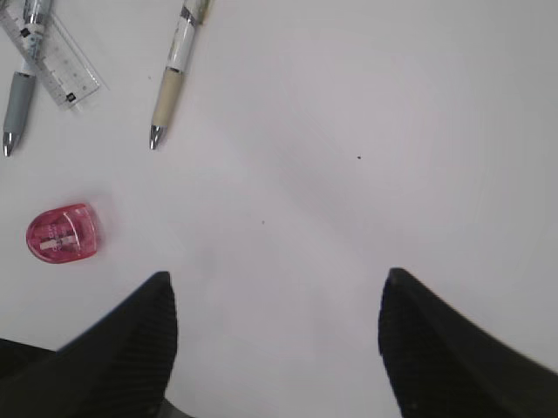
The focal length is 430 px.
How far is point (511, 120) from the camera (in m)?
0.297
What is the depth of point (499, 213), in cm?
30.2
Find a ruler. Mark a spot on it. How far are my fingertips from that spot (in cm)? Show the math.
Where the fingertips would meet: pixel (276, 282), depth ≈ 12.1 cm
Ruler: pixel (63, 69), depth ≈ 28.6 cm
Ahead = object depth − fingertip depth = 28.6 − 12.1 = 16.5 cm
Right of the fingertips ≈ -14.3 cm
Down from the fingertips ≈ -10.8 cm
Distance = √(ahead² + right² + down²) = √(16.5² + (-14.3)² + (-10.8)²) = 24.4 cm
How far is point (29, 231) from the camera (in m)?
0.277
